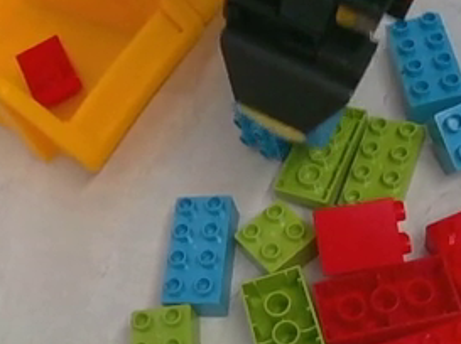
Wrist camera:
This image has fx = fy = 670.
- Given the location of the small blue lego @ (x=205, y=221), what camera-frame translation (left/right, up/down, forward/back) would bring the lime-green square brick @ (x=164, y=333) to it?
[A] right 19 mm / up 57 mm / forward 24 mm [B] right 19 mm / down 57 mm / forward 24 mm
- A
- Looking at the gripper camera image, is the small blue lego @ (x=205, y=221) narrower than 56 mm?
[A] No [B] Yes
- B
